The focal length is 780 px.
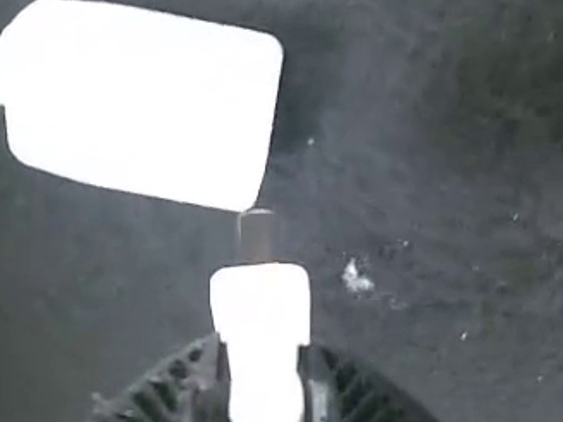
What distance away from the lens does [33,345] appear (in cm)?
21.0

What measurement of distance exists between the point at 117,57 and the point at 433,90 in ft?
0.200

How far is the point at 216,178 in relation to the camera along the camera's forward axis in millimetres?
148

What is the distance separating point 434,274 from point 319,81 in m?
0.057

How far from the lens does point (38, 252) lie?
190 mm

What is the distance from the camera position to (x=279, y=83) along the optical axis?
6.24 inches

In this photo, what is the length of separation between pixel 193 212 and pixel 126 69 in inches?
1.80

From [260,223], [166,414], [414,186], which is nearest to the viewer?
[166,414]

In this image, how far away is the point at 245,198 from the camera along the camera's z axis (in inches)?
6.01

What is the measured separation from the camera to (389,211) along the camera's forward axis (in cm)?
17.5

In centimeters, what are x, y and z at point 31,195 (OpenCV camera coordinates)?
(-5.6, -0.3, 18.0)

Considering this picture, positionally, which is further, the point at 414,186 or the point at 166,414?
the point at 414,186

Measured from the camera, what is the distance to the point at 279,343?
0.128m

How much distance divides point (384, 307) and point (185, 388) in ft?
0.281

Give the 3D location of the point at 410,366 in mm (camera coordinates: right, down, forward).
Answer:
(34, 41, 204)

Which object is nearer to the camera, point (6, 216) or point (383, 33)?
point (383, 33)

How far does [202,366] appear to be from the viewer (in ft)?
0.405

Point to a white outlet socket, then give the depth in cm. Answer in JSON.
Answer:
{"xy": [135, 102], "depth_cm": 14.2}

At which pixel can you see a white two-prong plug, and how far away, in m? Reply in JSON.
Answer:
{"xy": [260, 326], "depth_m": 0.128}
